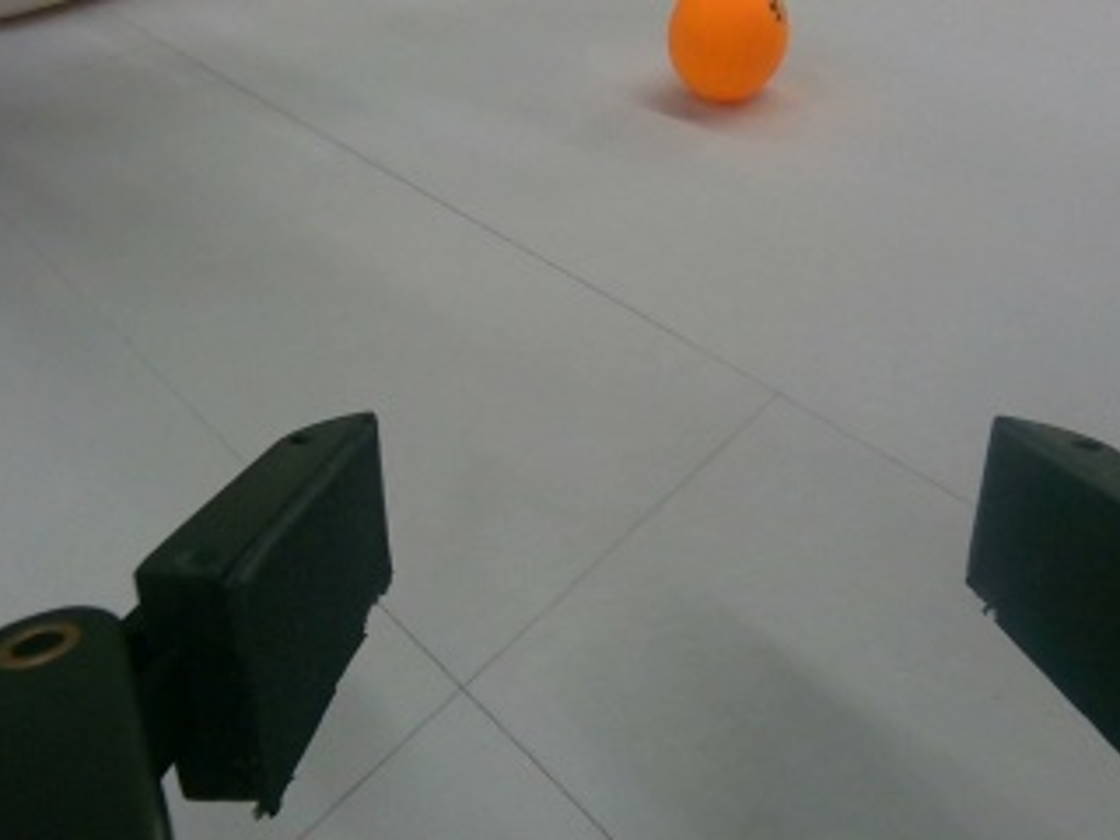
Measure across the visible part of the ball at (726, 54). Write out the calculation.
Physical size ≈ 3.8 cm
Edges: (670, 54), (785, 54)
Apparent size = 785 − 670 = 115 px
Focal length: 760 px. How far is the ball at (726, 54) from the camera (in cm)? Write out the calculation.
Distance from the camera = focal length × physical size ÷ apparent size = 760 × 3.8 ÷ 115 = 25.1 cm
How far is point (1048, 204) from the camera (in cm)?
22.4
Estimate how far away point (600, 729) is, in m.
0.125
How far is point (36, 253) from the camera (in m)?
0.215
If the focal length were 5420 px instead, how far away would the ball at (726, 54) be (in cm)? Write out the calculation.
Distance from the camera = focal length × physical size ÷ apparent size = 5420 × 3.8 ÷ 115 = 179.1 cm
